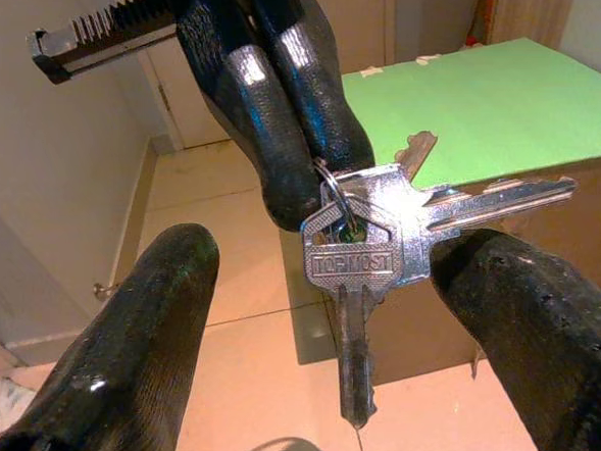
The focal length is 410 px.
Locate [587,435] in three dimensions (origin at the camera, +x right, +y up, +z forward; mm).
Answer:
(43, -31, 62)

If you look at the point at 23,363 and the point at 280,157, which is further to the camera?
the point at 23,363

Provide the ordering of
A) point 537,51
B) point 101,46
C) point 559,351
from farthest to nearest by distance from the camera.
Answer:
point 537,51, point 101,46, point 559,351

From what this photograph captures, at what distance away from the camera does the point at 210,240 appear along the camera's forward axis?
0.095 metres

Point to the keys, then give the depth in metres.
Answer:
[369, 246], 0.092 metres

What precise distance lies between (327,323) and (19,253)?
665 mm

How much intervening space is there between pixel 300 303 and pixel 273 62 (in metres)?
0.919

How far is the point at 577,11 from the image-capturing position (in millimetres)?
756

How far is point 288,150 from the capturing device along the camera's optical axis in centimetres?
10.2

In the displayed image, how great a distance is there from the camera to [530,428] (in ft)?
0.243

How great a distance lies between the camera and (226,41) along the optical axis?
107 millimetres

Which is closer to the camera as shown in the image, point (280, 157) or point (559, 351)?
point (559, 351)

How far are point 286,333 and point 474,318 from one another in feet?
2.957

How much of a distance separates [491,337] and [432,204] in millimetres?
30

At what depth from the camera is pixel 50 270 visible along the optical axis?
0.891 meters

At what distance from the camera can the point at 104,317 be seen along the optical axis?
65 mm

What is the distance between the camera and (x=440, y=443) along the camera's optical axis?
79.6 centimetres

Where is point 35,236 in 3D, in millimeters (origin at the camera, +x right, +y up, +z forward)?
(-561, -22, 871)
